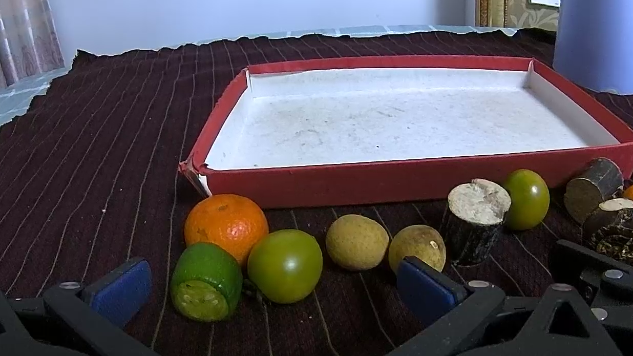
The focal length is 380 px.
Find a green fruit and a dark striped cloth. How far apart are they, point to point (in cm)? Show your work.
Green fruit: at (206, 281), depth ≈ 15.1 cm
Dark striped cloth: at (78, 187), depth ≈ 28.0 cm
Difference in the image plane ≈ 13.4 cm
Depth difference = 28.0 - 15.1 = 12.9 cm
Straight-line distance = sqrt(difference in the image plane^2 + depth difference^2) = sqrt(13.4^2 + 12.9^2) = 18.6 cm
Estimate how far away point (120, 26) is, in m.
1.005
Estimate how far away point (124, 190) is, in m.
0.266
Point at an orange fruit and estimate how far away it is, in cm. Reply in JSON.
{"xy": [231, 222], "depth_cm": 18.4}
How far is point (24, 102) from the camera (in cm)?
55.2
